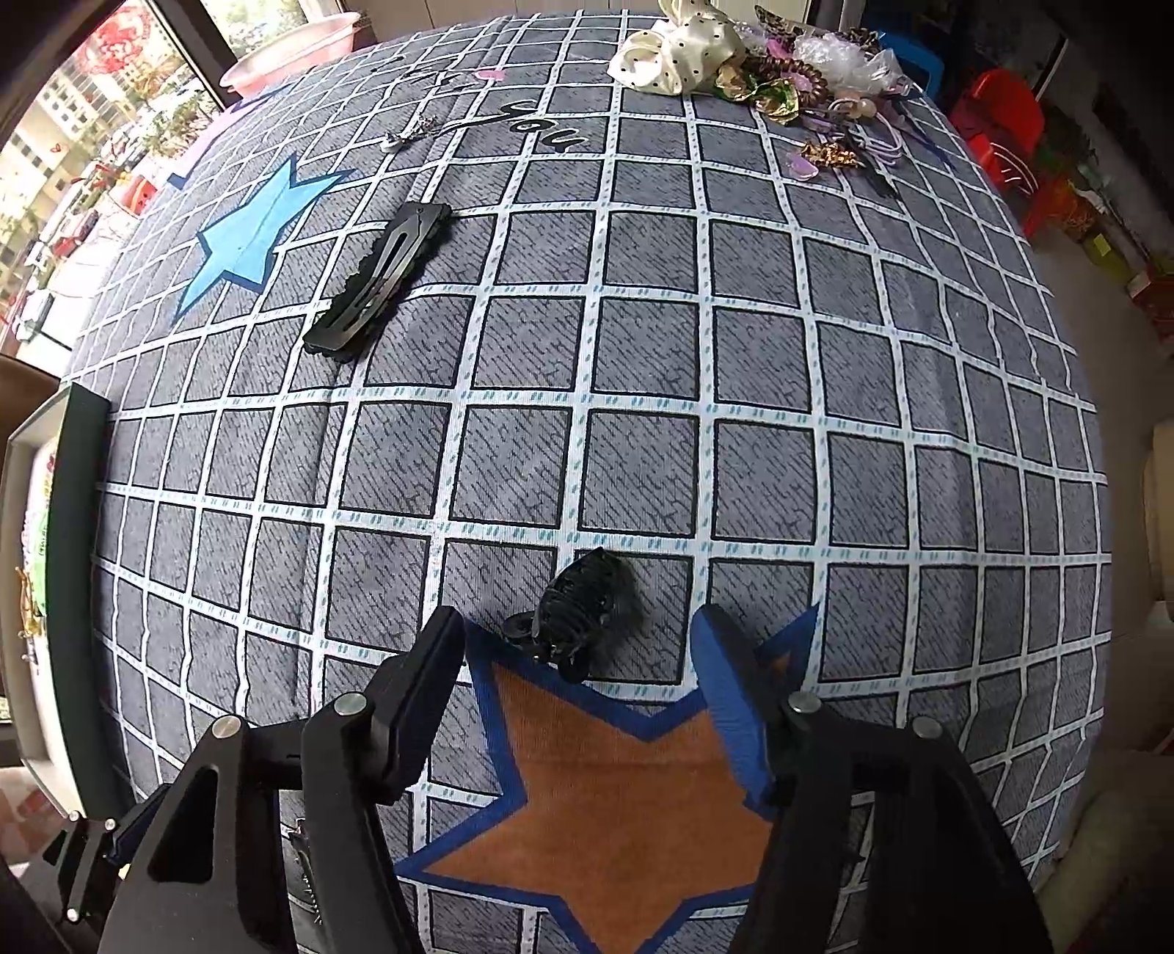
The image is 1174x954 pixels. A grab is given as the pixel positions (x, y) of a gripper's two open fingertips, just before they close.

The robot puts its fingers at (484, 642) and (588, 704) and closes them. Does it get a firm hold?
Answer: No

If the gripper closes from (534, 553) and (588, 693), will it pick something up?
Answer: Yes

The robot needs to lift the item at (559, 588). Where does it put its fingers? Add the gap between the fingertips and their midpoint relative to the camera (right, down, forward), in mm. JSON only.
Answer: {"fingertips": [[507, 585], [637, 644]], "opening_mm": 40, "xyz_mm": [-1, 31, 122]}

